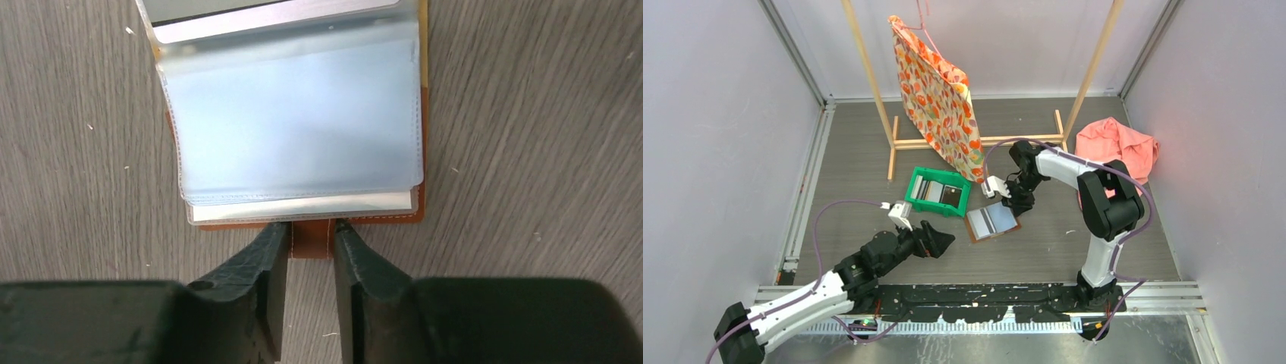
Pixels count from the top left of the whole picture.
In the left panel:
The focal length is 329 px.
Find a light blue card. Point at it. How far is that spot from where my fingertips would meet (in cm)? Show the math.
Where the fingertips would meet: pixel (311, 226), depth ≈ 14.9 cm
Light blue card: pixel (295, 120), depth ≈ 11.8 cm
Ahead = object depth - fingertip depth = 11.8 - 14.9 = -3.1 cm
Right of the fingertips ≈ -0.5 cm
Down from the fingertips ≈ -4.1 cm
Distance = sqrt(ahead^2 + right^2 + down^2) = sqrt((-3.1)^2 + (-0.5)^2 + (-4.1)^2) = 5.2 cm
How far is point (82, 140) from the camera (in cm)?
15.3
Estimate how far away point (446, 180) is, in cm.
13.5
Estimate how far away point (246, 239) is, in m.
0.16
